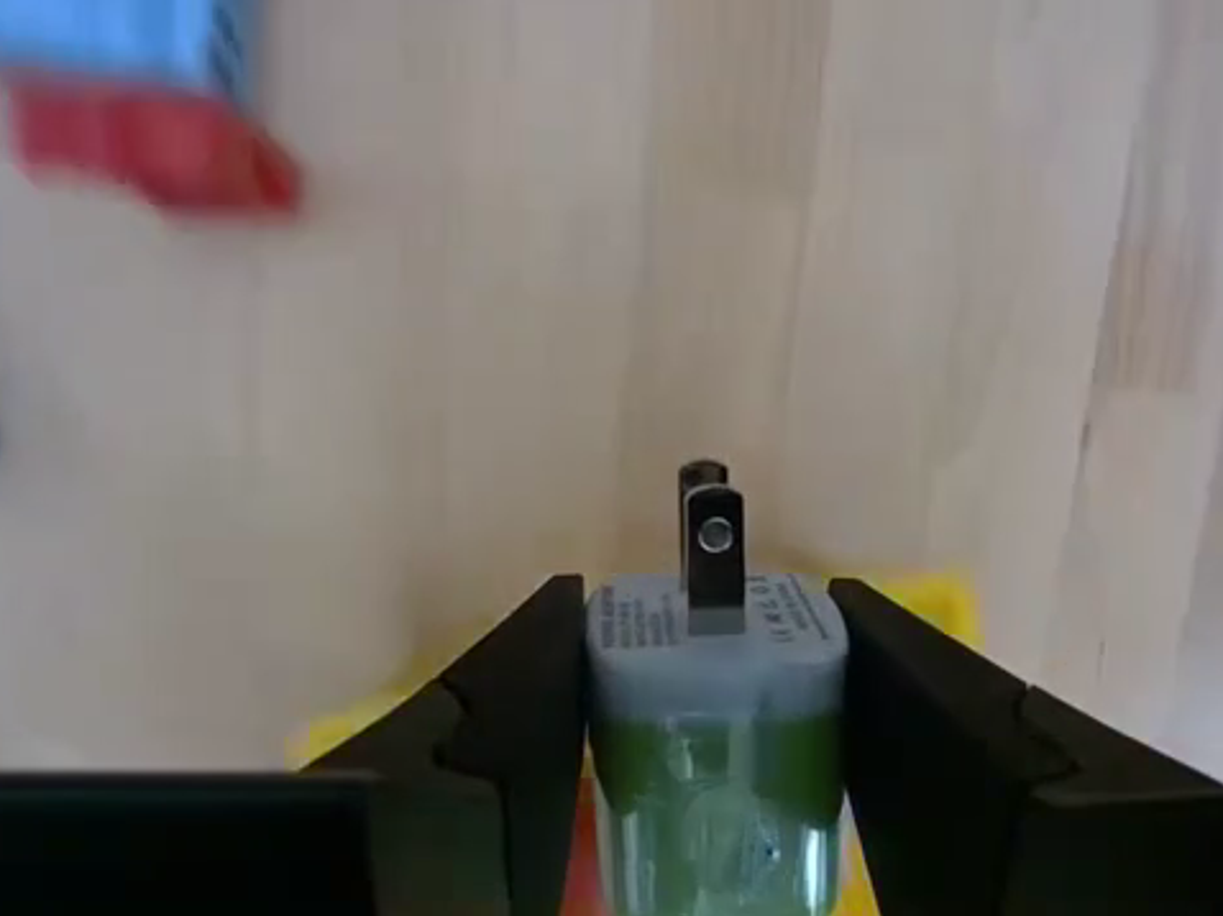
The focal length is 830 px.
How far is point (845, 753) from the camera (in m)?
0.09
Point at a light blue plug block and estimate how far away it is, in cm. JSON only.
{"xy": [165, 42], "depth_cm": 17.5}
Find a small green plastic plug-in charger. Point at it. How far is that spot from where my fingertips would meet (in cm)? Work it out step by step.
Where the fingertips would meet: pixel (701, 614), depth ≈ 11.0 cm
Small green plastic plug-in charger: pixel (715, 640), depth ≈ 8.4 cm
Forward = object depth − fingertip depth = 8.4 − 11.0 = -2.6 cm
Right of the fingertips ≈ -0.1 cm
Down from the fingertips ≈ -0.2 cm
Distance = √(forward² + right² + down²) = √((-2.6)² + (-0.1)² + (-0.2)²) = 2.6 cm
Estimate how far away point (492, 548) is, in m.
0.23
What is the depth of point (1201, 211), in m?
0.24
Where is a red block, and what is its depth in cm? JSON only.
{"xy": [165, 142], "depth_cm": 15.3}
